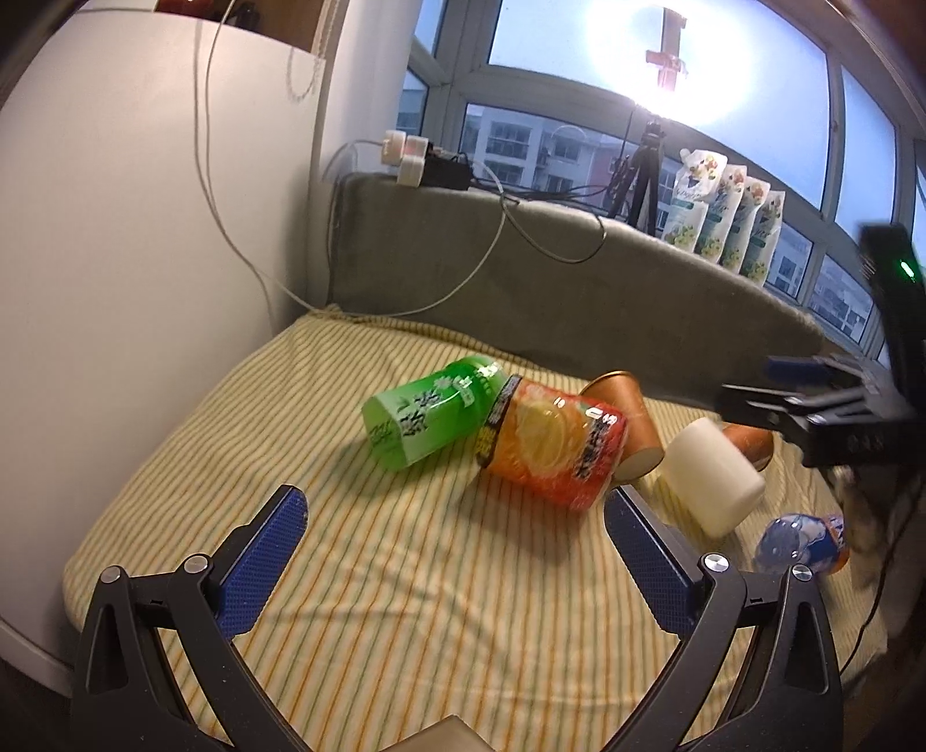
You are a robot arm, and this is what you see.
Compare the depth of the striped cushion and the power strip; which is closer to the camera? The striped cushion
How long is the green cup near (431, 410) in reality (centimeters)? Round it. Say it as you would aloud. Twelve centimetres
Give me the width of the green cup near (431, 410), please. [centimeters] Round it. Say it as you would aloud. Five centimetres
Please tell me the depth of the grey padded backrest as seen from the camera. [centimeters] Round it. Say it as you would aloud. Forty-three centimetres
Camera-to-green cup near (431, 410) range (centimeters)? Round it. Say it as you would aloud. Twenty-five centimetres
Q: distance between the striped cushion near (359, 578) and the grey padded backrest near (579, 277) (centimeters)? Round it. Say it as you would aloud. Forty-one centimetres
Let me know the depth of the white cup near (712, 480). [centimeters] Round it. Say it as you would aloud. Twenty-three centimetres
